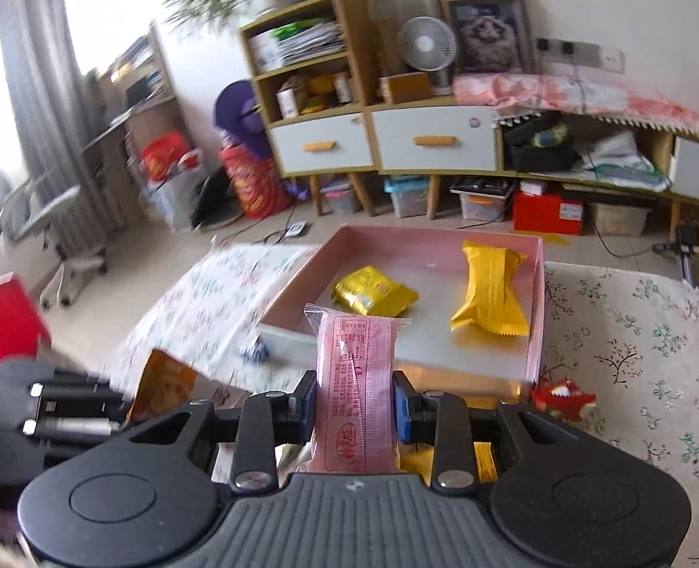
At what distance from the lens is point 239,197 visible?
145.5 centimetres

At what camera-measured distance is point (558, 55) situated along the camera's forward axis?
0.774m

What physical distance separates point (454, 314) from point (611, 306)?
0.184 metres

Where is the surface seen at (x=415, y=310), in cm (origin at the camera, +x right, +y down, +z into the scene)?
(6.9, 2.7, 35.4)

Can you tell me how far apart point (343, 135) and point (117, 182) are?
176.4 centimetres

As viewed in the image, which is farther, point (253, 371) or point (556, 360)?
point (253, 371)

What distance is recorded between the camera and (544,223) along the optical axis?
0.932 metres

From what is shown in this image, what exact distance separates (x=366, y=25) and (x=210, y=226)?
1.128m

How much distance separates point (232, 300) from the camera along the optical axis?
0.453 meters

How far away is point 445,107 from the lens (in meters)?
0.850

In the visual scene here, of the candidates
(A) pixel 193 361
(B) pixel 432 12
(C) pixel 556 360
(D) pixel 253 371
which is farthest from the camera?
(B) pixel 432 12

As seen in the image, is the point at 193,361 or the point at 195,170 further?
the point at 195,170

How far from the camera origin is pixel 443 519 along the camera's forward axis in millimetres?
44

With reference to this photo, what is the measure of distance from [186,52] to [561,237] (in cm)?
184.5

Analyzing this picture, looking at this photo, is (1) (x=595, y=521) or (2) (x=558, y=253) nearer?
(1) (x=595, y=521)

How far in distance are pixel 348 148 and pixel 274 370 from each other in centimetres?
91.4

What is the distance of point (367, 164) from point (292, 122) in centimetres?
30.4

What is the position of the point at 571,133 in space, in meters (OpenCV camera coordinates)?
(0.627, -0.437, 0.759)

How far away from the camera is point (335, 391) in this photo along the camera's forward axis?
12.2 cm

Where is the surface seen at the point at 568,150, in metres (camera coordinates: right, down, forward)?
(0.606, -0.380, 0.765)

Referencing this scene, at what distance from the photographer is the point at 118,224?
80.80 inches

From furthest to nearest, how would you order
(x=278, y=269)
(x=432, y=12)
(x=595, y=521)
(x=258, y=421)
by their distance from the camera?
(x=432, y=12)
(x=278, y=269)
(x=258, y=421)
(x=595, y=521)

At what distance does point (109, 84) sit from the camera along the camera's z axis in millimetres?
1676
